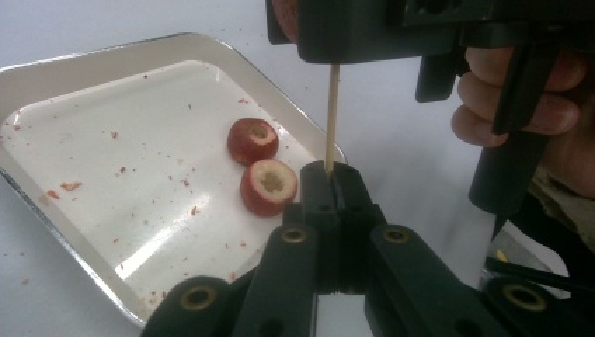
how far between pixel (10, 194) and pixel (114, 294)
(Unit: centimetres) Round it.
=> I get 7 cm.
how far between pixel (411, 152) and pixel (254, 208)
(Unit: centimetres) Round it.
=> I get 18 cm.
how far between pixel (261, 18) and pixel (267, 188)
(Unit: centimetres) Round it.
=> I get 21 cm.
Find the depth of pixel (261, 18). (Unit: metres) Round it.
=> About 0.30 m from the camera.
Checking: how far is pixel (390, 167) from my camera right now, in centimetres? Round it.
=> 25 cm from the camera.
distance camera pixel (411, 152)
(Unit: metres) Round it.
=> Its depth is about 0.28 m.
